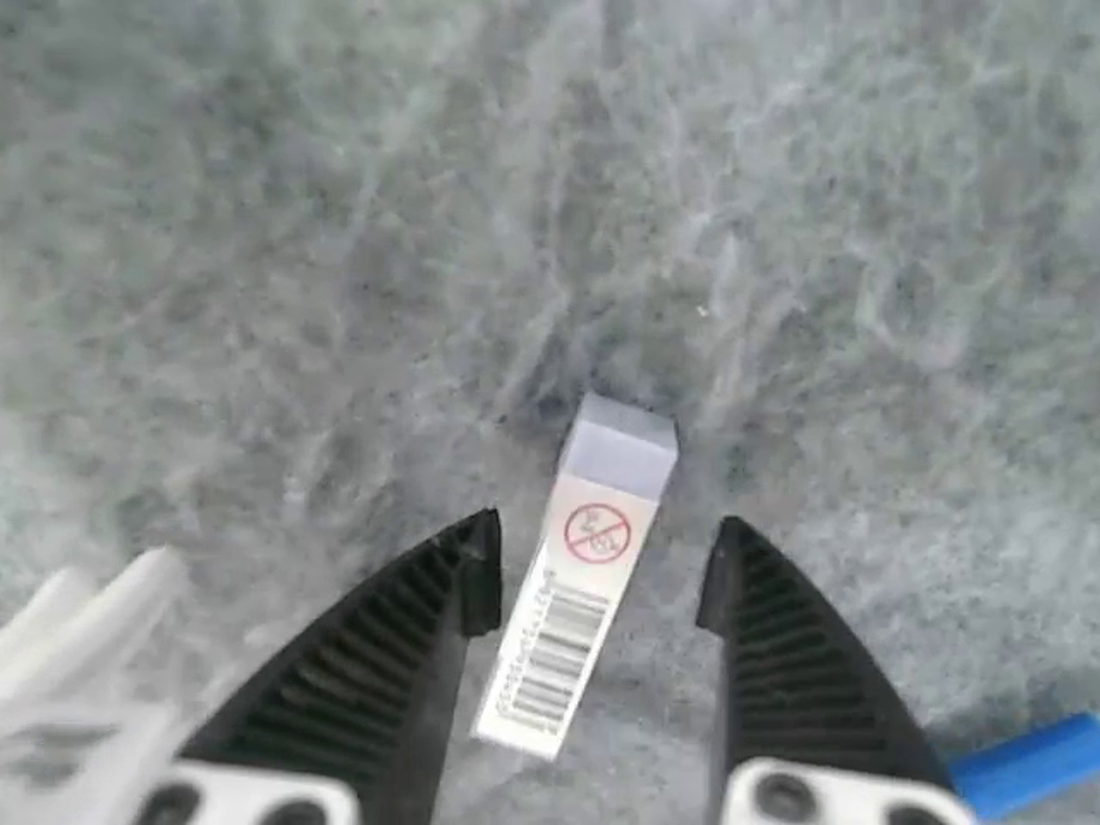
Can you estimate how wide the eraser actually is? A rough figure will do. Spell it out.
Fifteen millimetres.

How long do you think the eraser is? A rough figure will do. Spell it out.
Sixty-two millimetres.

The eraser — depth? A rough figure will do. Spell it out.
One hundred twenty-five millimetres.

